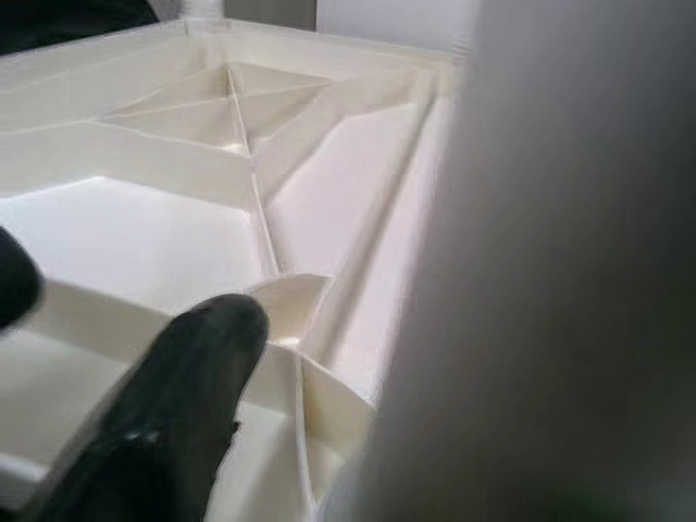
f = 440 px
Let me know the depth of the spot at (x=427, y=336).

9.0 cm

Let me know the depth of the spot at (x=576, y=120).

7.8 cm

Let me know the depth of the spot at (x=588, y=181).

6.7 cm

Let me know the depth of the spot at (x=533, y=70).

11.4 cm

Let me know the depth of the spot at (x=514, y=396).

5.3 cm

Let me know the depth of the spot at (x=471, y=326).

6.7 cm

